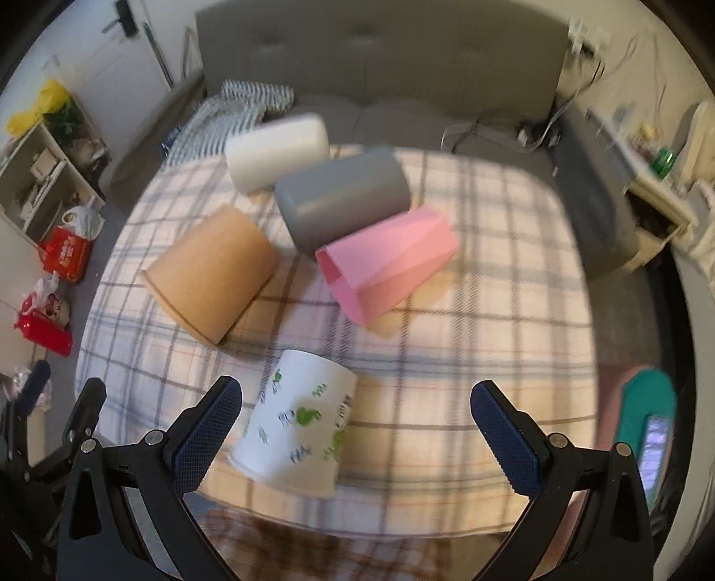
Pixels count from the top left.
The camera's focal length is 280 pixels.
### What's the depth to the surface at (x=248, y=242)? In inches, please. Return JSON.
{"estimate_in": 7.3}

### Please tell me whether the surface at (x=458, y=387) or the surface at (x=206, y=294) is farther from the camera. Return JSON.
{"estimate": "surface at (x=458, y=387)"}

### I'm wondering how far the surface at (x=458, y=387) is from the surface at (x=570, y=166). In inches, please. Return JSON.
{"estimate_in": 28.6}

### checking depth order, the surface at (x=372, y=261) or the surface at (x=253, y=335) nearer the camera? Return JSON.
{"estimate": "surface at (x=372, y=261)"}

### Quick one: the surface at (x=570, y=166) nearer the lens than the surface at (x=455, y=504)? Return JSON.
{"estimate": false}

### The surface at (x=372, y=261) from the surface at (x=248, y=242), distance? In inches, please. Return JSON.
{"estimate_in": 3.6}

